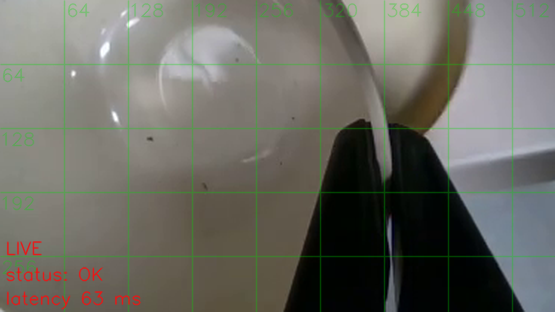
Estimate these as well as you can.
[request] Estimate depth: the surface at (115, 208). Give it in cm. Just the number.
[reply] 21.0
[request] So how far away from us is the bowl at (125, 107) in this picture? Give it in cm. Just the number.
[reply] 21.2
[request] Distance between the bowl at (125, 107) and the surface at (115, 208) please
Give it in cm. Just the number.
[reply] 4.2
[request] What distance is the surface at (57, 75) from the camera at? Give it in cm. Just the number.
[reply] 20.6
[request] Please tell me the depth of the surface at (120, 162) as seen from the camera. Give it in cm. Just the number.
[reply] 21.4
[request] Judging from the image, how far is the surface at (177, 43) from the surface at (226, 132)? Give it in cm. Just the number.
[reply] 4.0
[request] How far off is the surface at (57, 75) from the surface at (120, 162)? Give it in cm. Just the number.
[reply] 4.2
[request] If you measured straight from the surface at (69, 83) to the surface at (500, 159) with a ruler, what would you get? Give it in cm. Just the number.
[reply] 18.7
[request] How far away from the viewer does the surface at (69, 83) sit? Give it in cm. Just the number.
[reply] 20.8
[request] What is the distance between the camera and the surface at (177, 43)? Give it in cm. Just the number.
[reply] 19.9
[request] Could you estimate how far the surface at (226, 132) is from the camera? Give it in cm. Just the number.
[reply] 20.1
